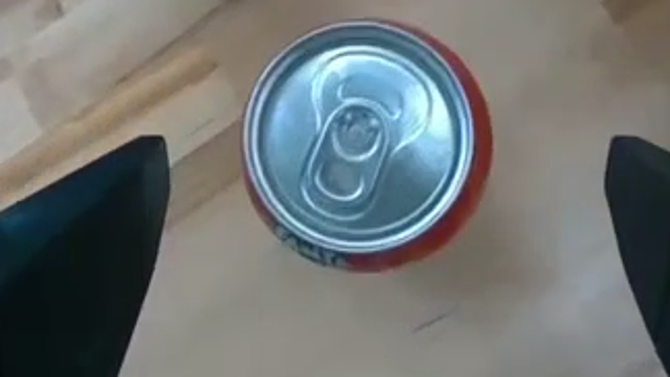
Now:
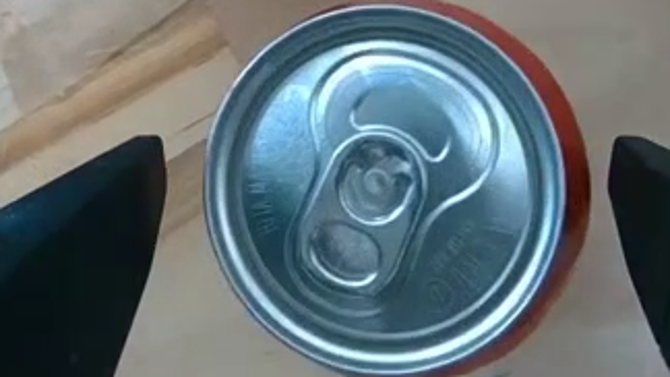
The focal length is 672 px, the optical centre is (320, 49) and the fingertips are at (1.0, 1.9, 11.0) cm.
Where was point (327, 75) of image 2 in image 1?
[321, 69]
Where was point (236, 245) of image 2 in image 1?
[267, 180]
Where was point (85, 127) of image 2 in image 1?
[100, 139]
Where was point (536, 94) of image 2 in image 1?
[456, 79]
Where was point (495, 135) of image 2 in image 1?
[430, 102]
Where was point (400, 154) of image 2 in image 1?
[371, 115]
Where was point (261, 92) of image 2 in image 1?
[279, 82]
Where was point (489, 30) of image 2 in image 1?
[427, 39]
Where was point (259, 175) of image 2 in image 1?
[280, 135]
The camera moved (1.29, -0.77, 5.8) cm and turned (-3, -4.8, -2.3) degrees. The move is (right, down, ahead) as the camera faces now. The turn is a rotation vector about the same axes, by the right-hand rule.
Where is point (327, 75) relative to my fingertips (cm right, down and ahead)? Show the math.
Match in image 1: (321, 69)
Lens distortion: small
Without the rotation = (321, 69) rotated by (3, 4.8, 2.3) degrees = (377, 35)
Disparity in x = 377 - 327 = 50 px
Pixels from centre = 377 - 320 = 57 px
Depth = (focal length × move right - pixels from centre × move ahead) / disparity = (672 × 1.29 - 57 × 5.8) / 50 = (866.88 - 330.6) / 50 = 536.28 / 50 = 10.7 cm
Right of the camera = (x - centre x) × depth / focal length = (327 - 320) × 10.7 / 672 = 0.1 cm
Down from the camera = (y - centre y) × depth / focal length = (75 - 49) × 10.7 / 672 = 0.4 cm
Offset = (right, down, depth) - fingertips = (0.1, 0.4, 10.7) - (1.0, 1.9, 11.0) = (-0.9, -1.5, -0.3) cm
If I closed now, would that point be between the fingertips? maybe
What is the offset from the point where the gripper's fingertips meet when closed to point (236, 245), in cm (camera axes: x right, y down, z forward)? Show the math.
Match in image 1: (267, 180)
Lens distortion: small
Without the rotation = (267, 180) rotated by (3, 4.8, 2.3) degrees = (319, 142)
Disparity in y = 142 - 245 = -103 px
Pixels from centre = 142 - 49 = 93 px
Depth = (focal length × move down - pixels from centre × move ahead) / disparity = (672 × (-0.77) - 93 × 5.8) / (-103) = (-517.44 - 539.4) / (-103) = -1056.84 / (-103) = 10.3 cm
Right of the camera = (x - centre x) × depth / focal length = (236 - 320) × 10.3 / 672 = -1.3 cm
Down from the camera = (y - centre y) × depth / focal length = (245 - 49) × 10.3 / 672 = 3.0 cm
Offset = (right, down, depth) - fingertips = (-1.3, 3.0, 10.3) - (1.0, 1.9, 11.0) = (-2.3, 1.1, -0.7) cm
If I closed now, would that point be between the fingertips? maybe
